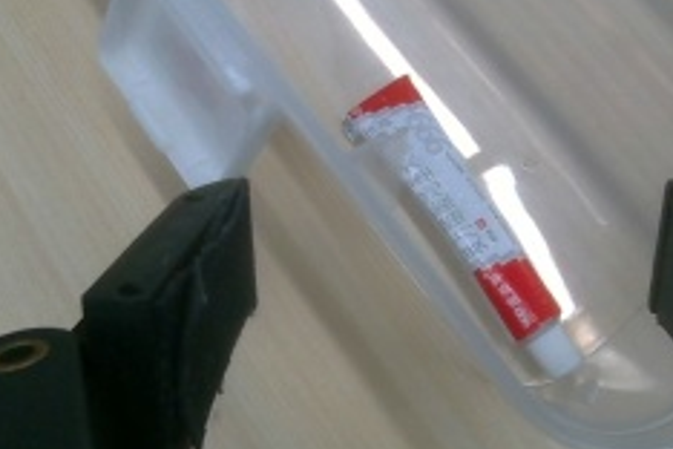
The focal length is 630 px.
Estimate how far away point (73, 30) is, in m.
0.268
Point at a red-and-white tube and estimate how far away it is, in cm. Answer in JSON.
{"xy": [395, 113], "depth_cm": 24.5}
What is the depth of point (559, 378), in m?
0.236
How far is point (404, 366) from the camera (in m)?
0.236
